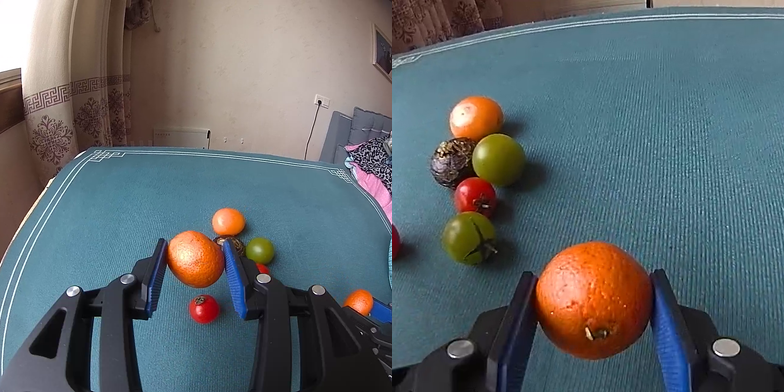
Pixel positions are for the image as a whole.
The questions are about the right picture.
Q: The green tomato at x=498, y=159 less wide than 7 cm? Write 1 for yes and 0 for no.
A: 1
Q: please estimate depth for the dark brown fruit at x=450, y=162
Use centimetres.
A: About 22.9 cm from the camera.
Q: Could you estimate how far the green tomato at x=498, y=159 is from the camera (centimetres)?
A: I'd estimate 21.5 cm.
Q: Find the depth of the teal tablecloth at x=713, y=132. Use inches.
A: 9.2 in.
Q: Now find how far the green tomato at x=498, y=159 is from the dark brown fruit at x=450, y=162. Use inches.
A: Estimated: 1.6 in.
